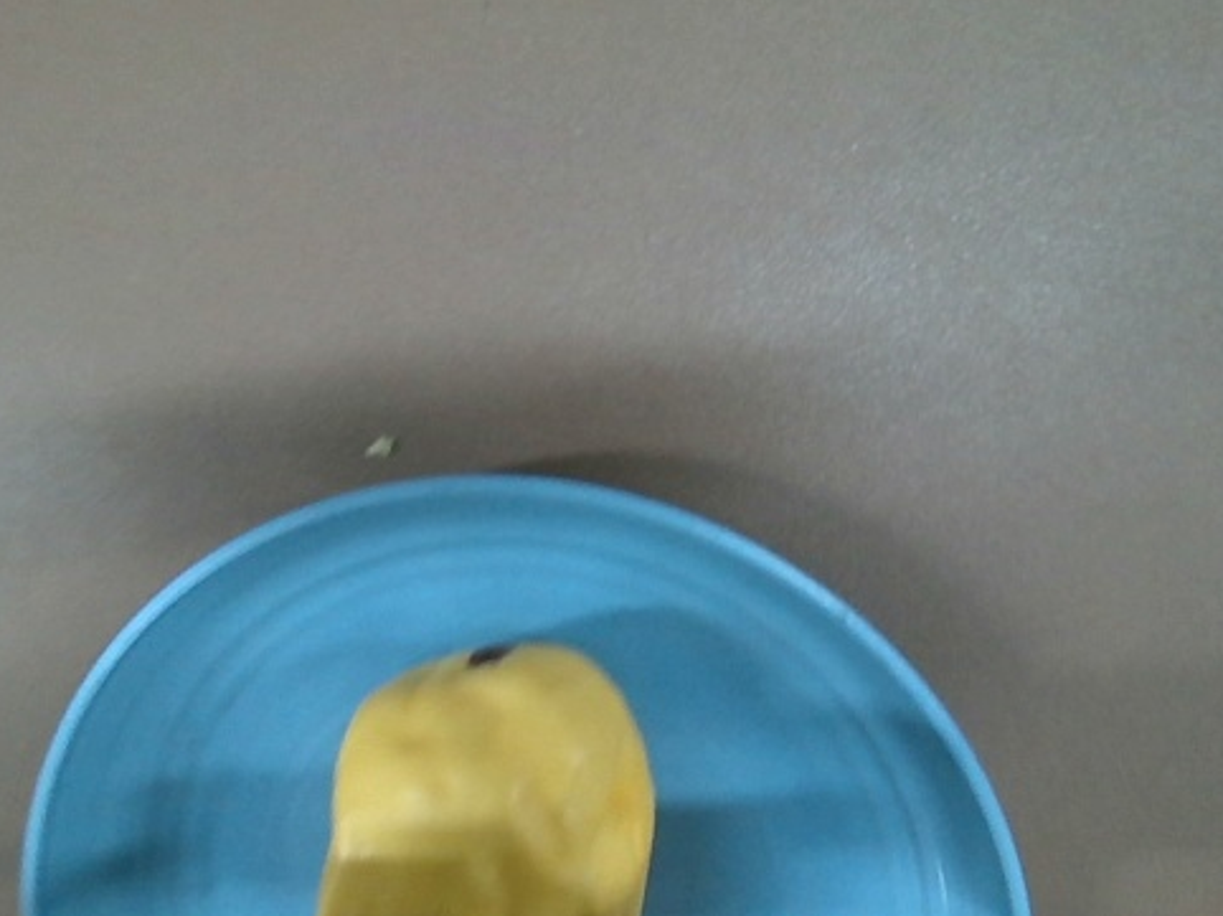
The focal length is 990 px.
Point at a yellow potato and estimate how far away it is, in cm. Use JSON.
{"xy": [496, 798], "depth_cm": 16.3}
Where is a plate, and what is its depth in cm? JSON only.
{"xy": [823, 790], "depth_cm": 19.4}
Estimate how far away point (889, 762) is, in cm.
18.7
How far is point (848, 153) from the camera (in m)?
0.175
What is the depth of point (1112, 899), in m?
0.196
